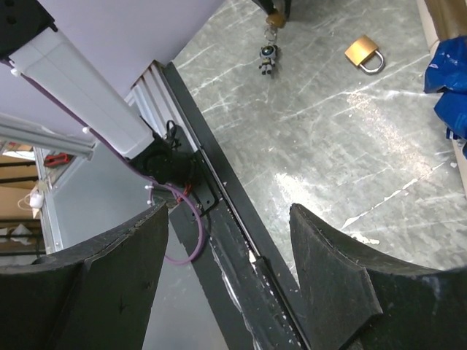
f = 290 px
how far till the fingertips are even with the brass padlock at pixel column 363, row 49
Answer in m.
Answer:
0.320 m more.
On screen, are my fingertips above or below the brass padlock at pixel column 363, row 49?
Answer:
The fingertips appear below the brass padlock at pixel column 363, row 49 in the frame.
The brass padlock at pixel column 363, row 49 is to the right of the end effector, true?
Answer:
yes
